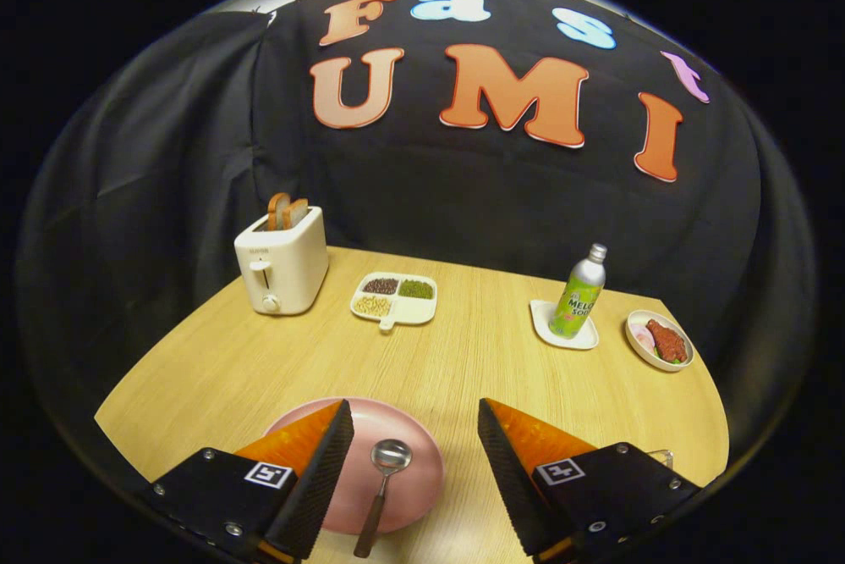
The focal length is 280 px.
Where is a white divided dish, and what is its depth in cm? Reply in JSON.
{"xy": [410, 308], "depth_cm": 53.0}
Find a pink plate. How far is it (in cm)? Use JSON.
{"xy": [380, 421], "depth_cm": 30.7}
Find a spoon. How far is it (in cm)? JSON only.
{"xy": [392, 455], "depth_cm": 25.1}
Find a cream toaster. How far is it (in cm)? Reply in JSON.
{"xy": [282, 256], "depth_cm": 42.6}
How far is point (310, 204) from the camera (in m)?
0.858
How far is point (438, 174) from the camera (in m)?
0.675
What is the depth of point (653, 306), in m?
0.557
